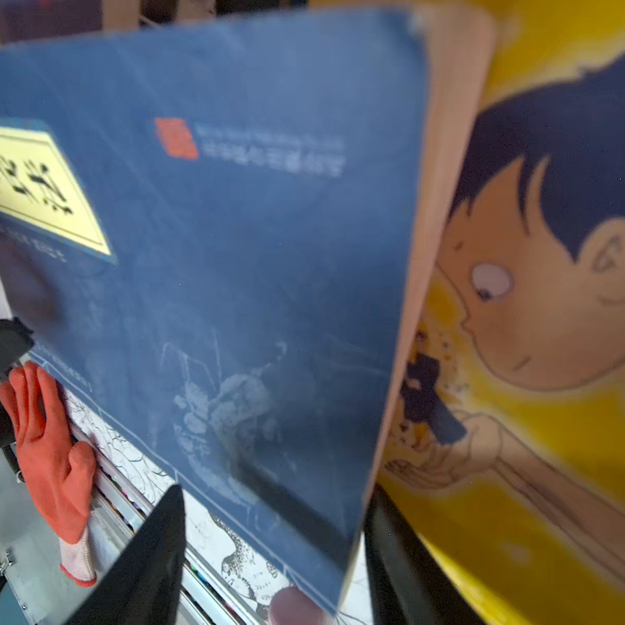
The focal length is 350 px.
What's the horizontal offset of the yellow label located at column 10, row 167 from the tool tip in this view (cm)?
left: 7.4 centimeters
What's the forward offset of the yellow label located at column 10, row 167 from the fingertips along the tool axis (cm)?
~4.7 centimeters
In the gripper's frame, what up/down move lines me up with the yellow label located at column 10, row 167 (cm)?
up: 7.5 centimeters
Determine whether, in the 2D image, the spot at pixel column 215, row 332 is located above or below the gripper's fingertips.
above
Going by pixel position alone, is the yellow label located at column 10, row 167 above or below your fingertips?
above
